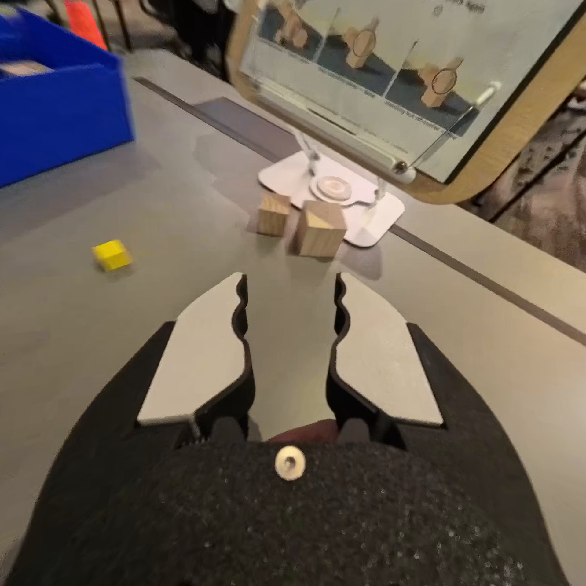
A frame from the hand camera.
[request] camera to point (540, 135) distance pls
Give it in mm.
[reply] 1565 mm
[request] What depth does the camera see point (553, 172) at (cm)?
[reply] 160.9 cm
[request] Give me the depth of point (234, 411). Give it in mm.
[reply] 71 mm
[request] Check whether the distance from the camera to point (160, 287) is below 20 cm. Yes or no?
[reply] no
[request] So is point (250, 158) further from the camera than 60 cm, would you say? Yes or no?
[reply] no
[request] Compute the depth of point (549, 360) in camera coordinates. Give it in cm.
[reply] 31.1 cm
